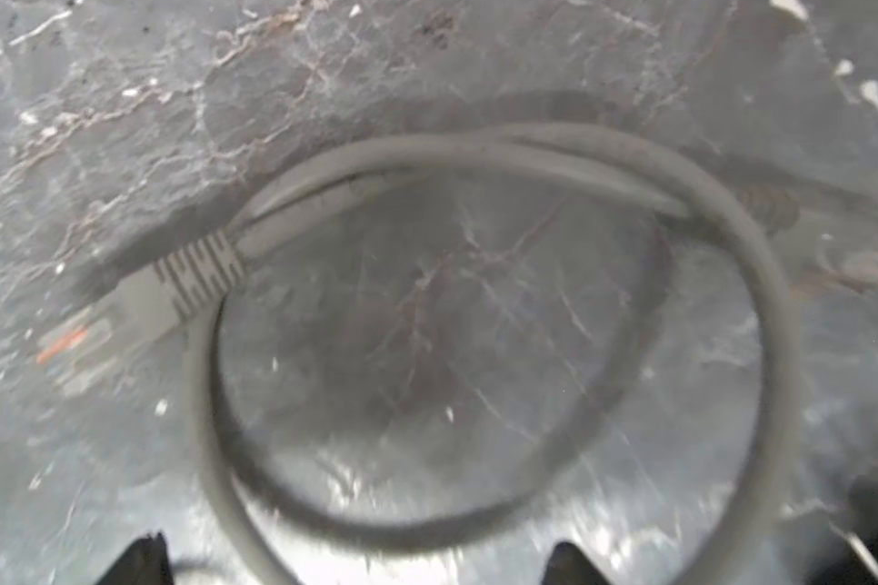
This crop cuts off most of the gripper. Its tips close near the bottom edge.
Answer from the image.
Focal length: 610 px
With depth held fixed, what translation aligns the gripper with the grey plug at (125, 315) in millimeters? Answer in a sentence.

Depth aside, aligning with the grey plug at (125, 315) needs a move of 42 mm to the left and 21 mm up.

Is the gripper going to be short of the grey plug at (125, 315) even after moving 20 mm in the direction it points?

yes

